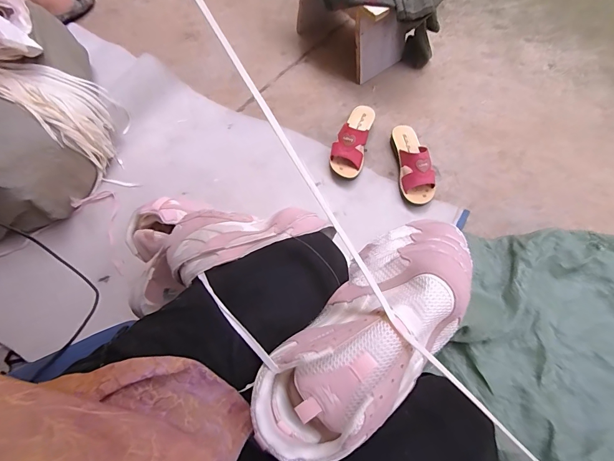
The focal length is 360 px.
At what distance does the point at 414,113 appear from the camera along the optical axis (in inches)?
39.09

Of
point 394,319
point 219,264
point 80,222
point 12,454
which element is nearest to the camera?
point 12,454

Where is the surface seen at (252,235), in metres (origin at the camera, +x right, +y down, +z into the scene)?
(-0.066, 0.006, 0.423)

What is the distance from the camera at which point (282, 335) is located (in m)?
0.364

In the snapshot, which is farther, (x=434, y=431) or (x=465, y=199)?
(x=465, y=199)

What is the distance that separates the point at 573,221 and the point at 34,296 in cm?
131.6

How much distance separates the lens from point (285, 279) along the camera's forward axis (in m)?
0.371

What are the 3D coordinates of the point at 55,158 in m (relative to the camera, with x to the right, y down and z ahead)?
(-0.567, -0.161, 0.788)

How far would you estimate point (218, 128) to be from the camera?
38.93 inches

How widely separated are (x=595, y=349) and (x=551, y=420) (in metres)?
0.197

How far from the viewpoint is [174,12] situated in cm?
120.6

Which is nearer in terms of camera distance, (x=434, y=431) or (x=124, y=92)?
(x=434, y=431)

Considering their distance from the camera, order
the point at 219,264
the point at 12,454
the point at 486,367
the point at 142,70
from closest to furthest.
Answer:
the point at 12,454, the point at 219,264, the point at 486,367, the point at 142,70

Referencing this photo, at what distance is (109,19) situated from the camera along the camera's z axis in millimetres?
1174

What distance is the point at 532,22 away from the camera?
1.155m

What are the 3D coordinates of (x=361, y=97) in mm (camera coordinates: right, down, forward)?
(155, -379, 1022)

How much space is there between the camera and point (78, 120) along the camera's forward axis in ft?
2.641

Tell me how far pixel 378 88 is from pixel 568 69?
58.3cm

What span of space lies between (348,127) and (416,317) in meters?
0.647

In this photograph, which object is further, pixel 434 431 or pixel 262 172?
pixel 262 172

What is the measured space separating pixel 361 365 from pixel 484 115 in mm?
927

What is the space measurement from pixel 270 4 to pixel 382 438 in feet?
4.207

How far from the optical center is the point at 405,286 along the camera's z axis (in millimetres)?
354
